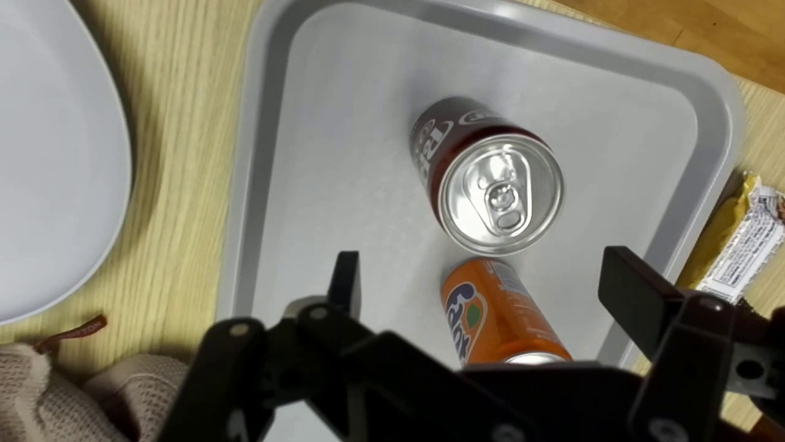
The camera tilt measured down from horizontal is 68 deg.
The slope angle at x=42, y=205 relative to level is 3 deg.
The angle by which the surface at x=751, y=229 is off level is 8 deg.
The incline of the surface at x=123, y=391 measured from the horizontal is 50 deg.
